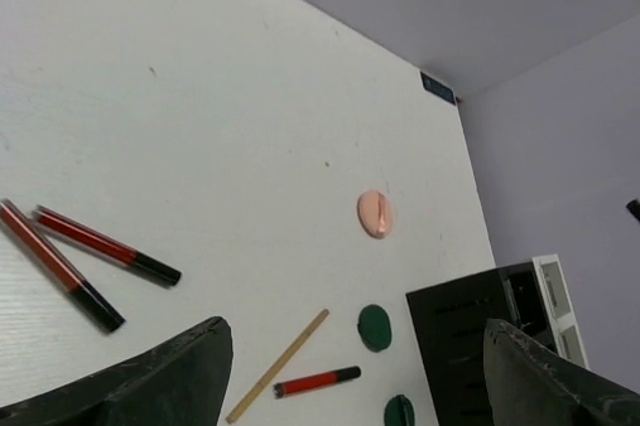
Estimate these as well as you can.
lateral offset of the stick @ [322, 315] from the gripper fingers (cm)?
Left: 5 cm.

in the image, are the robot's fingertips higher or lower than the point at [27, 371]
Higher.

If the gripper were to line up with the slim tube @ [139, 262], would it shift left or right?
Left.

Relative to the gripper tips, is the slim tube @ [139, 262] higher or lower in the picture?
Higher.

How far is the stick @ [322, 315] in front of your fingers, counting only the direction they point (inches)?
8 in.

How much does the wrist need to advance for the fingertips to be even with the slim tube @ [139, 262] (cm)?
15 cm.

